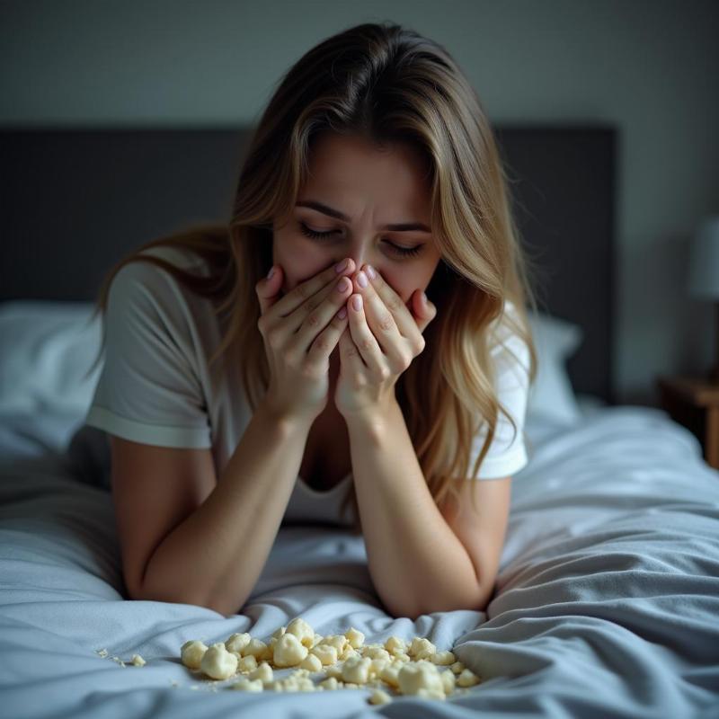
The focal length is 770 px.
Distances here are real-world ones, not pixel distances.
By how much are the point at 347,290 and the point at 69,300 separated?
7.74ft

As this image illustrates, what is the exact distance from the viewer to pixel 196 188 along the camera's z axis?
3008 millimetres

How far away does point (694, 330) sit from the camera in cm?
310

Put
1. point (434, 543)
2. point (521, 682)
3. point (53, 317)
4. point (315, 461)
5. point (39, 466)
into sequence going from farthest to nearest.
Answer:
point (53, 317)
point (39, 466)
point (315, 461)
point (434, 543)
point (521, 682)

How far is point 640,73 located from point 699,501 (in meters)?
2.30

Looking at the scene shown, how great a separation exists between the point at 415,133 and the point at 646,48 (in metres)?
2.40

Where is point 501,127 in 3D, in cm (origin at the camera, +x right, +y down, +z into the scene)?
(55, -90, 297)

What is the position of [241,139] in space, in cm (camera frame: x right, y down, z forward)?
(-46, -85, 299)

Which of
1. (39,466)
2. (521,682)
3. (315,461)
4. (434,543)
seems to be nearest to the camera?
(521,682)

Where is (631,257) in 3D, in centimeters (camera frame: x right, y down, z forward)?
(109, -41, 309)

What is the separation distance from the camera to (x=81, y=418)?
217cm

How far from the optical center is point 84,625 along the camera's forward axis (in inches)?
35.1

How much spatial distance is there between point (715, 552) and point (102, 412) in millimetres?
874

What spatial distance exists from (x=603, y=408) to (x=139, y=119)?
2126 millimetres

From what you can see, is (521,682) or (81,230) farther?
(81,230)

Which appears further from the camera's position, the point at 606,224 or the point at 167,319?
the point at 606,224

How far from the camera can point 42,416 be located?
213 centimetres

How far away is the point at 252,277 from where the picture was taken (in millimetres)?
1194

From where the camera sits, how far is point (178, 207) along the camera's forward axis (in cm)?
301

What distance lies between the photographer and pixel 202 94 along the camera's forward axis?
308 cm

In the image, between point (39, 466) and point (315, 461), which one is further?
point (39, 466)

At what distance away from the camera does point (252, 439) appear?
1.08 meters

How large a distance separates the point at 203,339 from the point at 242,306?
92mm
